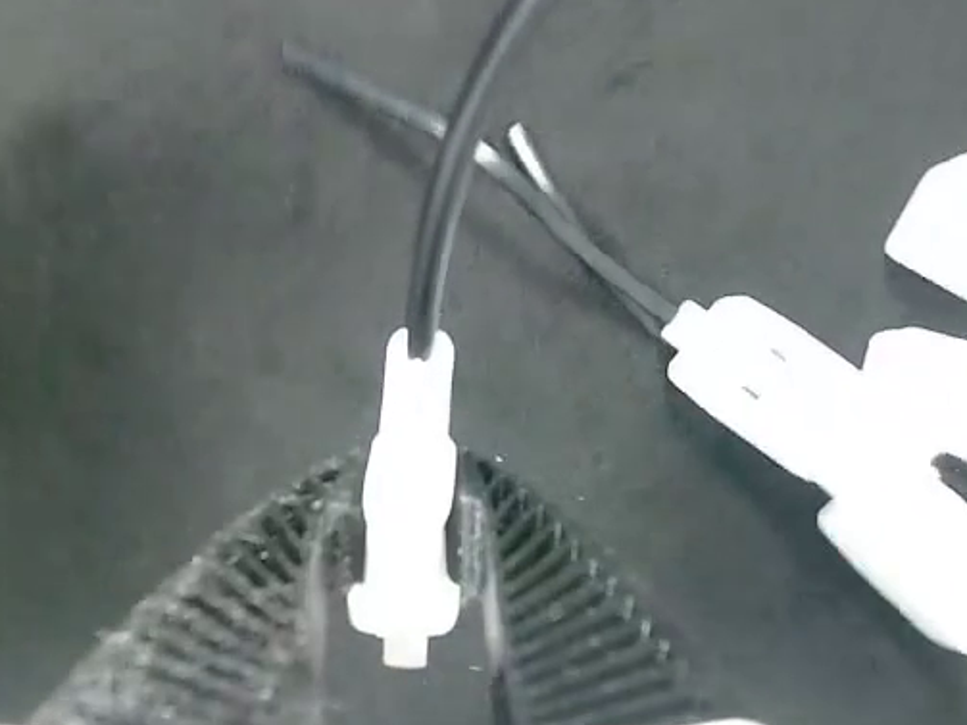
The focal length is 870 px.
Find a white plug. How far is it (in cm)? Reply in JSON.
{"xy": [408, 529], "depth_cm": 12.5}
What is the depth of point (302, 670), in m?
0.09
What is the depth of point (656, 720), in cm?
8.4
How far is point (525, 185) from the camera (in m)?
0.24
